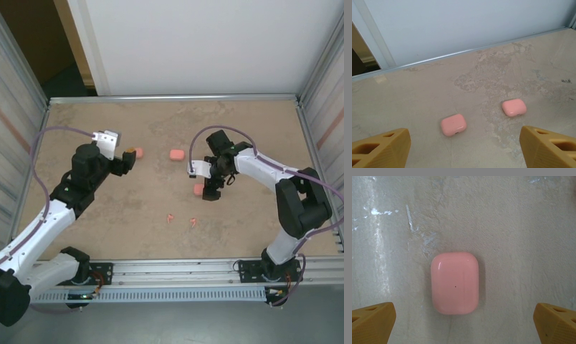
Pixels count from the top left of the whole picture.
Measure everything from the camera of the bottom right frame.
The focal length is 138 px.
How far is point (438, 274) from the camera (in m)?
0.129
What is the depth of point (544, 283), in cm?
15.2
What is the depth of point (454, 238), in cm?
14.0
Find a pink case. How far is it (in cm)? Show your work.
Position in the image: (454, 283)
Edges: (455, 252), (455, 314)
Apparent span = 314 - 252 = 62 px
True span ≈ 6.0 cm
Depth = focal length · true span / apparent span = 138 · 6.0 / 62 = 13.4 cm
